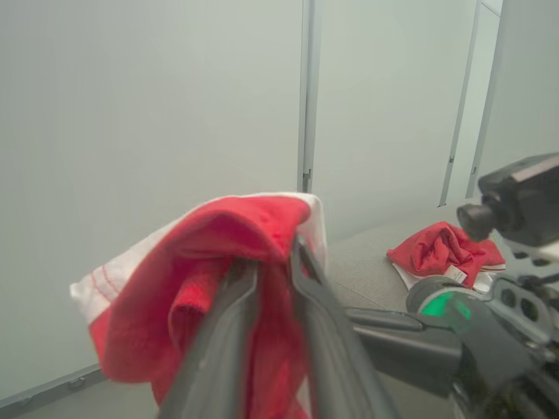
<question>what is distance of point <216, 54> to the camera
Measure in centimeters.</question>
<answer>71.6 centimeters.</answer>
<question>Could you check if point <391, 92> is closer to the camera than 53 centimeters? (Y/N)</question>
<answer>N.</answer>
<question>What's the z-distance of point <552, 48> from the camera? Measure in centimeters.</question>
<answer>113.1 centimeters.</answer>
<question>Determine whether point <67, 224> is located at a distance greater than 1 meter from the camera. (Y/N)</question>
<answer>N.</answer>
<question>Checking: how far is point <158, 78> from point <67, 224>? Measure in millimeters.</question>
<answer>381 millimeters.</answer>
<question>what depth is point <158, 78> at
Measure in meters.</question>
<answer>0.648 meters.</answer>
